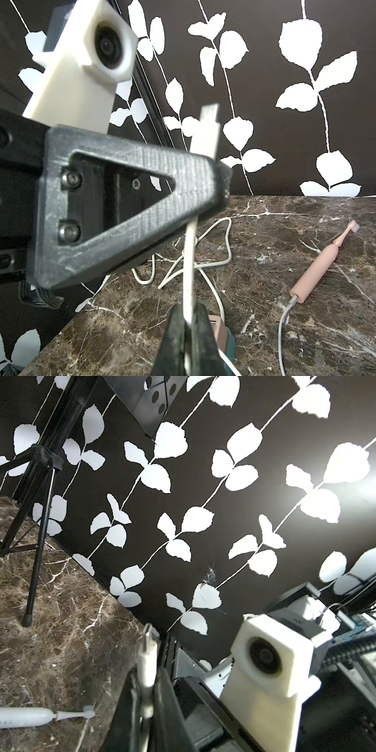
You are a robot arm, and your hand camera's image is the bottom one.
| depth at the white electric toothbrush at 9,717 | 0.266 m |
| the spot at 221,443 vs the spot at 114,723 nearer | The spot at 114,723 |
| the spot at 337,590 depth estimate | 0.734 m |
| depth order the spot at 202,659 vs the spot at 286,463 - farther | The spot at 202,659 |
